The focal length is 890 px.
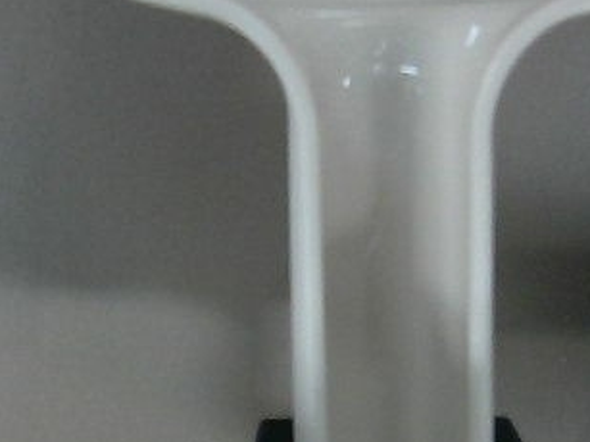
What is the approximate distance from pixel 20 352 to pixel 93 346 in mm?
18

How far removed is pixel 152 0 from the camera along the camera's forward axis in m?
0.149

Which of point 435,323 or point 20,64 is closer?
point 435,323

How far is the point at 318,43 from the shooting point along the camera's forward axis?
0.481 feet

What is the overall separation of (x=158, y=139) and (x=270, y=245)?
1.39 inches

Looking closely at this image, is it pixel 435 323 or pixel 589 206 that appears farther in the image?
pixel 589 206

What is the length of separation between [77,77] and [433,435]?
0.383ft

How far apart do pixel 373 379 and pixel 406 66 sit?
0.171ft

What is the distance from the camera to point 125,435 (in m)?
0.217

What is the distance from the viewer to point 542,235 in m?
0.210

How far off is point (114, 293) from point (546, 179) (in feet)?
0.347

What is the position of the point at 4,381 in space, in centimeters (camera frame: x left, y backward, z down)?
(7.1, -21.6, 3.9)

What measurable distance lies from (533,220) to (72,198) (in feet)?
0.356

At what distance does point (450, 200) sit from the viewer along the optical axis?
0.476ft

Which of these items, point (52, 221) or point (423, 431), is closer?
point (423, 431)

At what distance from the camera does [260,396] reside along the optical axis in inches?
8.48

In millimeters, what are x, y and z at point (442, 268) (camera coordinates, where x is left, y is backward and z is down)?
(-24, -145, 8)

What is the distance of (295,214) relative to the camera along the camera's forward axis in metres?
0.142

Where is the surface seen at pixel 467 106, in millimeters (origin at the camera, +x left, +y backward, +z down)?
(-28, -145, -18)

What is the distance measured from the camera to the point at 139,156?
0.208 metres

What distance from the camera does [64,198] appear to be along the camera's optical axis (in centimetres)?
21.0
